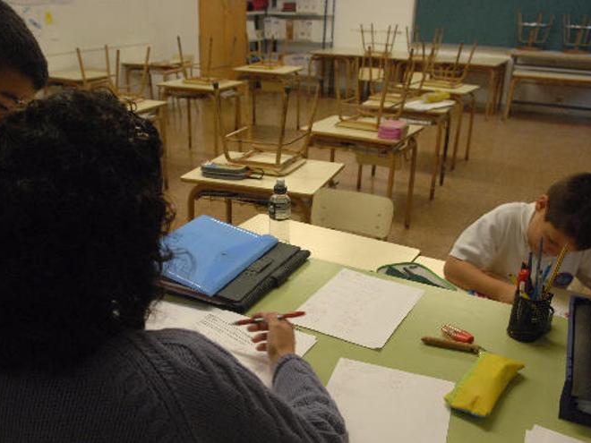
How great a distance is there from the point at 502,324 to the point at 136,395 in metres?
0.96

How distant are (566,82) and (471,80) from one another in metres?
1.51

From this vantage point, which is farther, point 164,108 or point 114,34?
point 114,34

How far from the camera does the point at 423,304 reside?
4.47 feet

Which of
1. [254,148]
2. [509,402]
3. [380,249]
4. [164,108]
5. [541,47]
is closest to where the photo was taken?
[509,402]

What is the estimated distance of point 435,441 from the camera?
0.92m

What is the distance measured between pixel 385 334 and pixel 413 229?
8.50ft

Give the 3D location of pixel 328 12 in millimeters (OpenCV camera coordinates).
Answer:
(505, -3266, 8642)

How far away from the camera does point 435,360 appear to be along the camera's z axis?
1140 millimetres

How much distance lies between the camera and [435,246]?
11.4ft

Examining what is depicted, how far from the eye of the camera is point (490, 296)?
172cm

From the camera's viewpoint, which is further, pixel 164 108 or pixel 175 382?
pixel 164 108

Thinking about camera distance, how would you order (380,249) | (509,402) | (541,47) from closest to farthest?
(509,402) → (380,249) → (541,47)

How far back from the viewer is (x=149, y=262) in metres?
0.66

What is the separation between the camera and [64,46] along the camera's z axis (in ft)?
19.1

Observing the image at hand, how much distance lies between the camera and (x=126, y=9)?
6.55m

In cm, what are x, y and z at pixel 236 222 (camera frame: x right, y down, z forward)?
(-40, 1, 379)

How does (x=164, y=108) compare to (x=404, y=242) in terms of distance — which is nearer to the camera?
(x=404, y=242)

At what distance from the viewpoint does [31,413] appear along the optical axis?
0.57 metres

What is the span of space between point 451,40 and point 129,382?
802 cm

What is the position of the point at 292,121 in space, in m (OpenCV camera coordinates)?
(-0.04, -1.27, 7.02)

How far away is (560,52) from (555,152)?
7.01 feet

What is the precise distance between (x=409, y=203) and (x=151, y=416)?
334 cm
